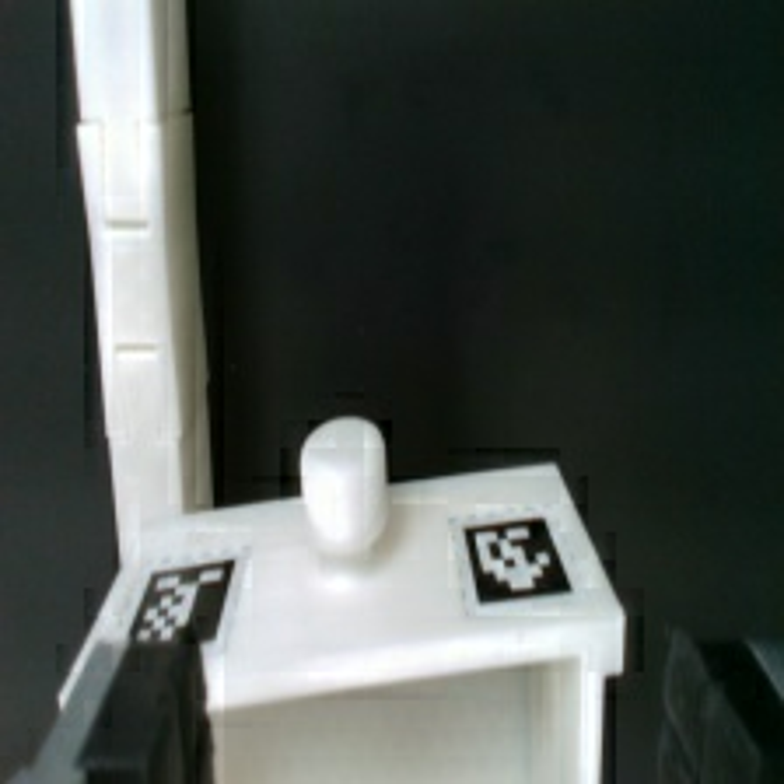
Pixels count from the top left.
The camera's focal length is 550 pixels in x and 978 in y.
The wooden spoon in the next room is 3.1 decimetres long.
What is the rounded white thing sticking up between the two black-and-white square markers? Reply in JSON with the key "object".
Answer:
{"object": "knob"}
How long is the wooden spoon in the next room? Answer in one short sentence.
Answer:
The wooden spoon is 3.1 decimetres long.
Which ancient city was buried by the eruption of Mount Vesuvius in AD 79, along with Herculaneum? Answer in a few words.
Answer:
Pompeii
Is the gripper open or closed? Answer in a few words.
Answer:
It is open
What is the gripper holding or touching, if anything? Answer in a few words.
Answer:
Nothing that can be seen
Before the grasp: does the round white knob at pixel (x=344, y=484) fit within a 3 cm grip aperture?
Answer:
Yes
